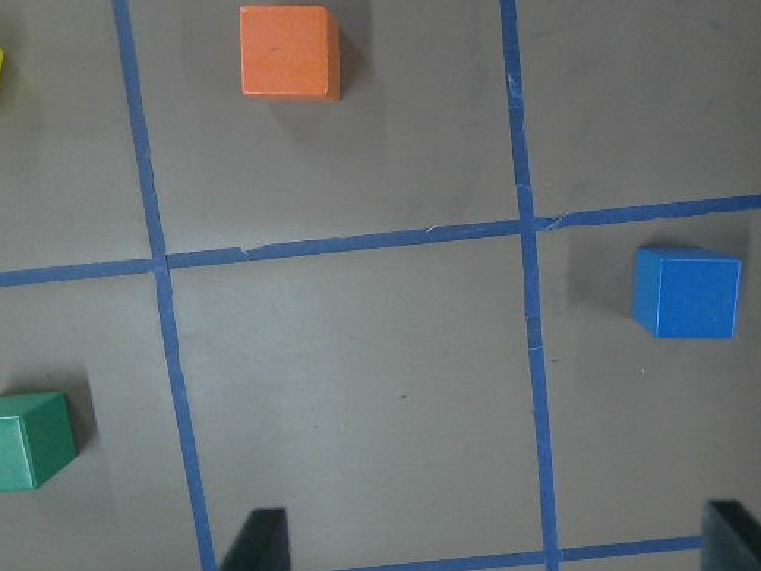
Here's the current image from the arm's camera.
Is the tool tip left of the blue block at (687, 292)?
yes
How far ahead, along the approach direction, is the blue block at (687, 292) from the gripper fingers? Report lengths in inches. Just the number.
9.8
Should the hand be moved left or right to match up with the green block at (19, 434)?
left
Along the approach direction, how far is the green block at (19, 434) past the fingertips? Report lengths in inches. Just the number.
9.9
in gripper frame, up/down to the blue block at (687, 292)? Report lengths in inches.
up: 0.8
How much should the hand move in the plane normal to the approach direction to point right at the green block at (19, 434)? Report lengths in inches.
left: 10.8, then down: 2.7
